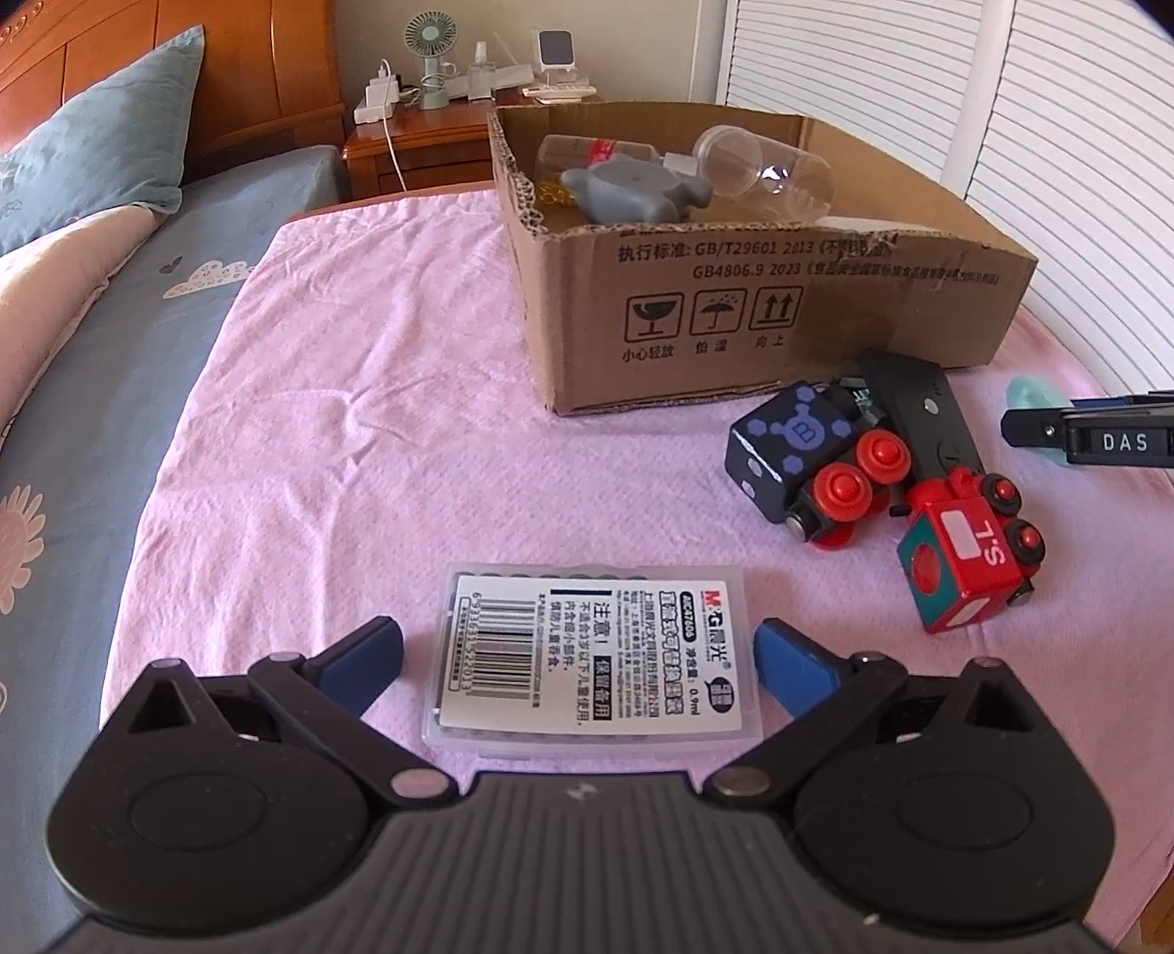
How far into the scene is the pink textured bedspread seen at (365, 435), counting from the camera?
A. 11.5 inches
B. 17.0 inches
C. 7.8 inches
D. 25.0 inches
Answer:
C
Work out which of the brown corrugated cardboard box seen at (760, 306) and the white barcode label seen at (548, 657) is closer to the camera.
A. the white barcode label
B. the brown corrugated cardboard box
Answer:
A
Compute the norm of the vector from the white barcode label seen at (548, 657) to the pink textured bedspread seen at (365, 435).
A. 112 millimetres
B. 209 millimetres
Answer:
A
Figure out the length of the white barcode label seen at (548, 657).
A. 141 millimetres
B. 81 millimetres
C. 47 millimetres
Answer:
B
